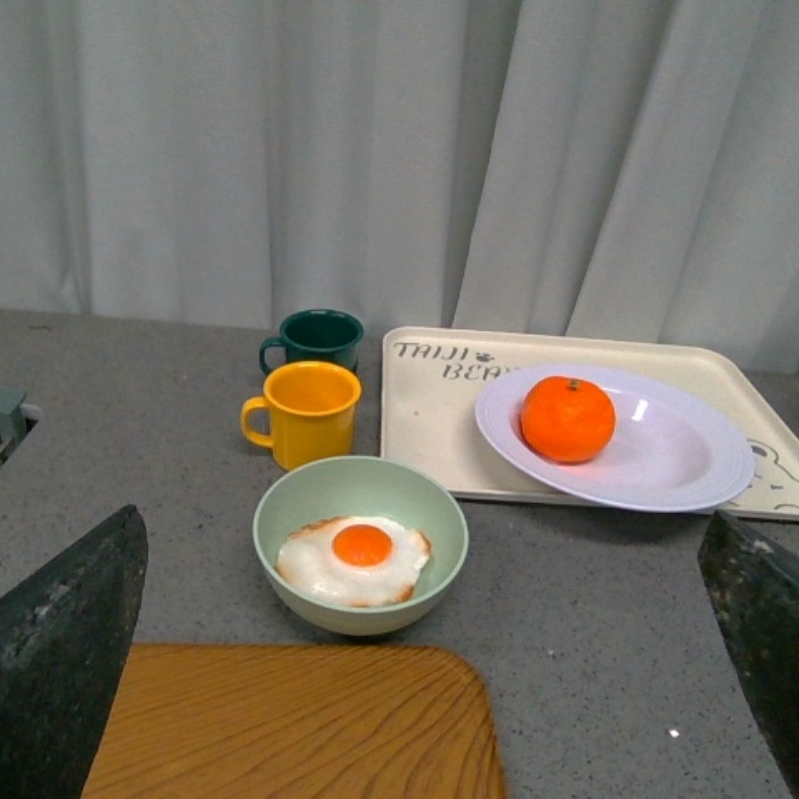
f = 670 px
Tell me the width of the orange located at (566,415) in the real world.
2.9 inches
How far is it from the wooden board located at (212,719) over to the orange located at (566,415)?
13.5 inches
Can you see whether the plate located at (674,458) or the green bowl located at (352,483) is farther from the camera?
The plate
I'm wondering how far the plate located at (674,458) is from the green bowl located at (352,483).
12.0 inches
I want to know how far the wooden board located at (212,719) is from the camera.
13.6 inches
